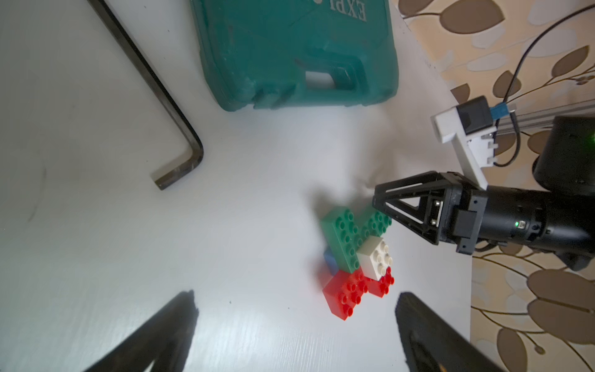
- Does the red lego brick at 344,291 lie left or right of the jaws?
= right
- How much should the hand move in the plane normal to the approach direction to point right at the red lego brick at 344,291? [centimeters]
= right: 5.2; down: 11.3
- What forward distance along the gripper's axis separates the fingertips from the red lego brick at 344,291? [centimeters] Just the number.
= 9.3
